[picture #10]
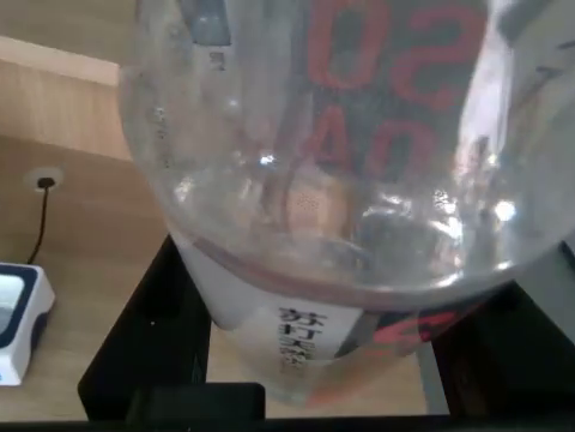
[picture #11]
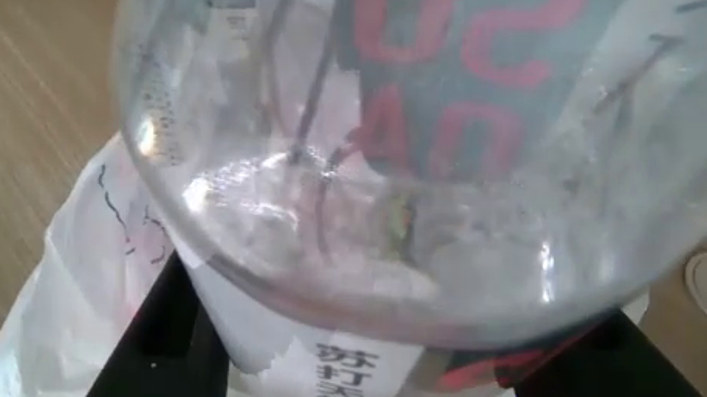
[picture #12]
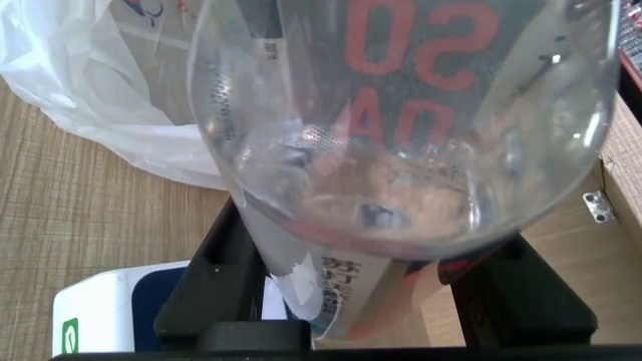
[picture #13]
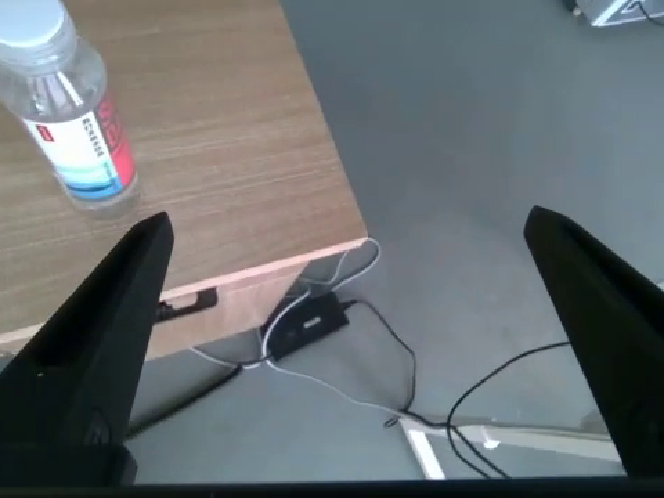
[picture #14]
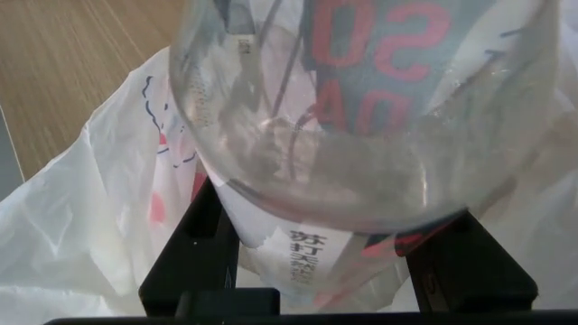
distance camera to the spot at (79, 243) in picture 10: 51.6 cm.
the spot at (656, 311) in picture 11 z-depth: 31.6 cm.
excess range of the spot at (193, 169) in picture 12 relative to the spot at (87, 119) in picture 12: 3.8 cm.
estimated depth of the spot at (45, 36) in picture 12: 18.1 cm.
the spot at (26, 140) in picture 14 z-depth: 21.2 cm.
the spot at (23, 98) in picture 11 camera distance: 32.7 cm.
